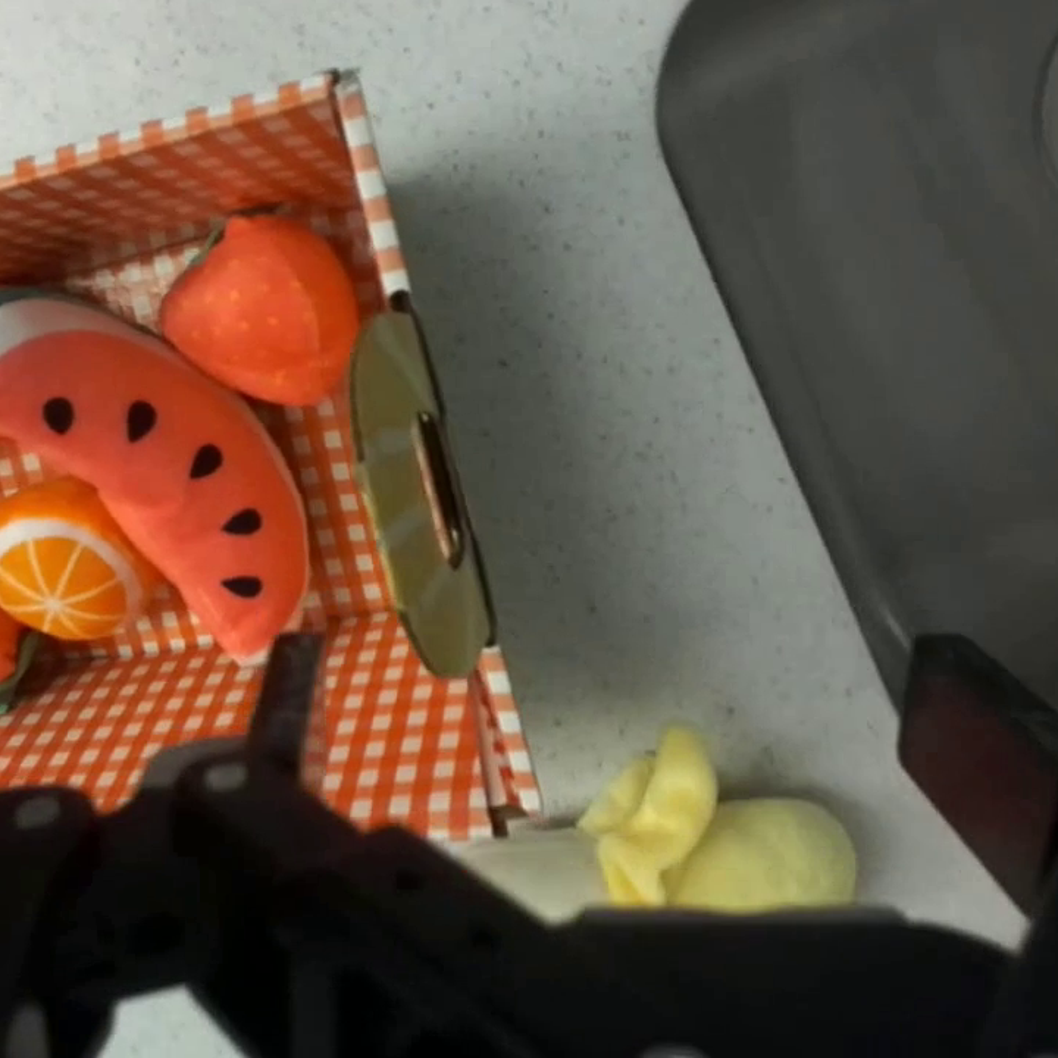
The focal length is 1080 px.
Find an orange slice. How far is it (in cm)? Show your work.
Pixel: (66, 570)
Edge pixels: (7, 496), (112, 634)
Apparent size = √((112 - 7)² + (634 - 496)²) = 173 px
True size ≈ 5.3 cm
Distance = focal length · true size / apparent size = 1080 · 5.3 / 173 = 33.1 cm
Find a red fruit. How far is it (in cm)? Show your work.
Pixel: (262, 303)
Edge pixels: (221, 381), (327, 243)
Apparent size = √((327 - 221)² + (381 - 243)²) = 174 px
True size ≈ 4.7 cm
Distance = focal length · true size / apparent size = 1080 · 4.7 / 174 = 29.2 cm
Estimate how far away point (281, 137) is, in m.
0.24
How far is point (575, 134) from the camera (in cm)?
30.8
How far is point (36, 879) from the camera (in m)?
0.10
